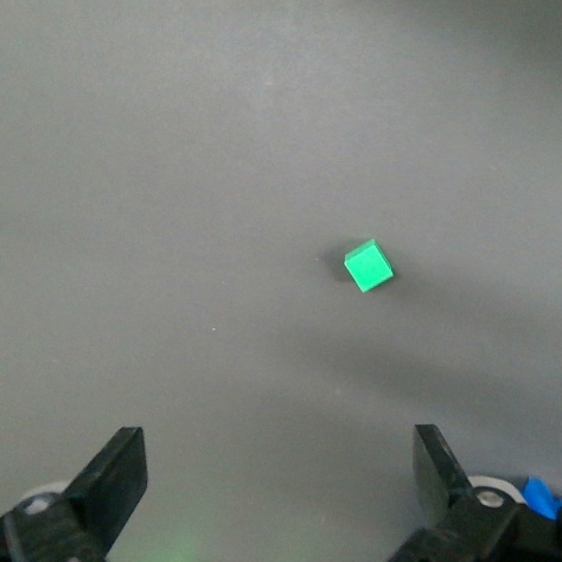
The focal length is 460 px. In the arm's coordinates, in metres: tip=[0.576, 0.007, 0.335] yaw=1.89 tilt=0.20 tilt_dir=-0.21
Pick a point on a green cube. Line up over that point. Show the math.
Green cube: at (368, 264)
Where the gripper would land: (331, 259)
Error right in the image ~ 0.038 m
Error up in the image ~ 0.002 m
Image right, in the arm's axes = (cos(yaw), sin(yaw)) = (cos(1.89), sin(1.89)) = (-0.314, 0.949)
Image up, in the arm's axes = (-sin(yaw), cos(yaw)) = (-0.949, -0.314)
Move = error right * image right + error up * image up = 0.038 * (-0.314, 0.949) + 0.002 * (-0.949, -0.314) = (-0.014, 0.035) m
New position = tip + move = (0.576, 0.007) + (-0.014, 0.035) = (0.562, 0.042) m
Length of the move = sqrt((-0.014)**2 + 0.035**2) = 0.038 m
Lined up to begin with (within 0.02 m)? 0.038 >= 0.02, so no
